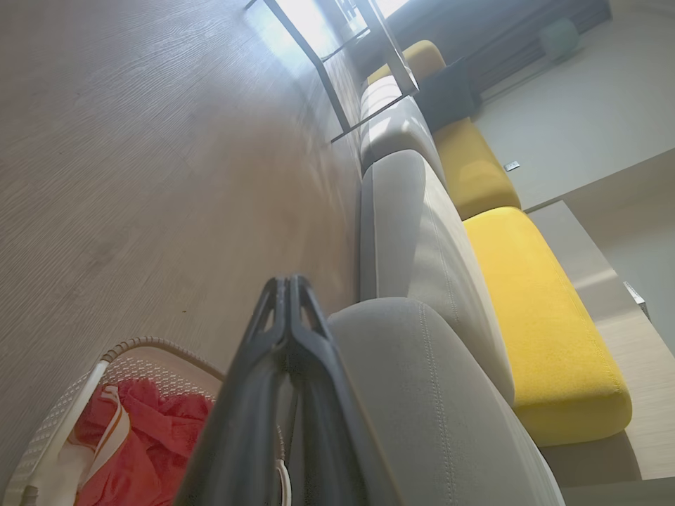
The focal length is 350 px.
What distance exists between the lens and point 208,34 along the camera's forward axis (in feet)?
3.620

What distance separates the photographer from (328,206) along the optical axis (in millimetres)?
1372

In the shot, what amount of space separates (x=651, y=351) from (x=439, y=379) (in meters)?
1.646

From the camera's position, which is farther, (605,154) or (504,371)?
(605,154)

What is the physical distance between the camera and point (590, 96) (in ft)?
9.559

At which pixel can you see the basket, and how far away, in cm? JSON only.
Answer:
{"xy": [60, 429], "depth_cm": 25.9}

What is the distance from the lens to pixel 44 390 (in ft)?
1.240

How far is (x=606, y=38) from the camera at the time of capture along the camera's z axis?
11.073ft

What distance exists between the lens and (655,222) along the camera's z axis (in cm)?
251.0

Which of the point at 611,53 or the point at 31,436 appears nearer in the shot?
the point at 31,436

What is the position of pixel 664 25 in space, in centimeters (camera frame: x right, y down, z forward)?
(281.5, -195.9, 304.1)

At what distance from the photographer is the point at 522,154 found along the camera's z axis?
111.67 inches

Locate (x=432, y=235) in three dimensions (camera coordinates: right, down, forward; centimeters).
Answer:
(32.5, -6.5, 124.7)

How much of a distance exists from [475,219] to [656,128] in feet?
4.819

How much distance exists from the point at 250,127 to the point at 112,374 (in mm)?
909

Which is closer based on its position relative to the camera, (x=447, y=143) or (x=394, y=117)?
(x=394, y=117)

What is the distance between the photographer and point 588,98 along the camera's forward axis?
2910 mm

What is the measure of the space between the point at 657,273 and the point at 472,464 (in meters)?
2.516
